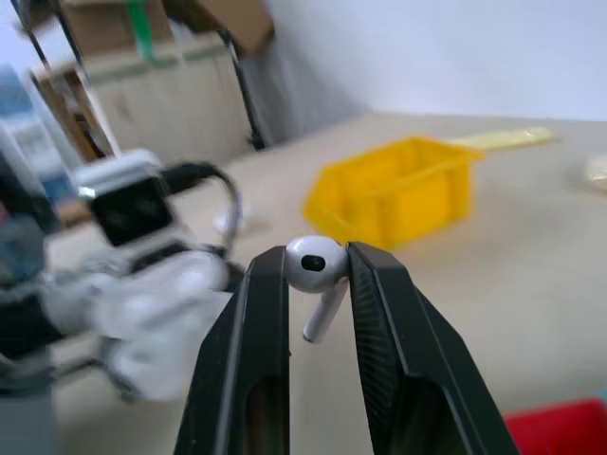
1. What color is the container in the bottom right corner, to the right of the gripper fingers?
red
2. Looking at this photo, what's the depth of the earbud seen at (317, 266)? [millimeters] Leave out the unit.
97
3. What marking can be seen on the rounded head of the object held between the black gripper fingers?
a dark oval
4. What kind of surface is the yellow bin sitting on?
a plain beige tabletop
